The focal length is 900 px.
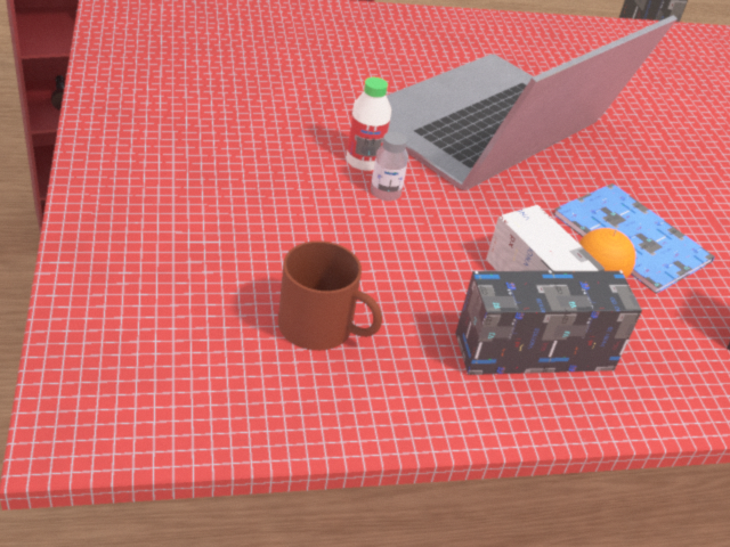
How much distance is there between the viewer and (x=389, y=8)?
1.639 meters

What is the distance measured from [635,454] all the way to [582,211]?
15.83 inches

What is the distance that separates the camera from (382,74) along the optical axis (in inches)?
57.34

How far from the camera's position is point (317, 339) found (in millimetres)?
975

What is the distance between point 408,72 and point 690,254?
552mm

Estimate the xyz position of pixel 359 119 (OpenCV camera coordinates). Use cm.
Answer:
(-0.7, -20.6, 120.4)

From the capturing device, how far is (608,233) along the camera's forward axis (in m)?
1.103

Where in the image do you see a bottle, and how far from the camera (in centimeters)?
(368, 124), 120.3 centimeters

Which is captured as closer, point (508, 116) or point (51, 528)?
point (508, 116)

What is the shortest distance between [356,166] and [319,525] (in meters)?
0.830

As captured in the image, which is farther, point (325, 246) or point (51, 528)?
point (51, 528)

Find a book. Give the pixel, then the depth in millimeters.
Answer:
[646,231], 1215 millimeters

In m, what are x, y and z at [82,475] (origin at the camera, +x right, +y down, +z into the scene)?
(-0.257, 0.184, 0.836)

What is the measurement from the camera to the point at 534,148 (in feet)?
4.307

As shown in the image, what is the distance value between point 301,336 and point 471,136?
19.67 inches

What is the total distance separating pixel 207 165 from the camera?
3.975 ft

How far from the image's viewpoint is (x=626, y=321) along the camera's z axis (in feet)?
3.172

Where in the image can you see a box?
[545,321]

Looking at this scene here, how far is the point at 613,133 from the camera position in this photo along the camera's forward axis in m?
1.416
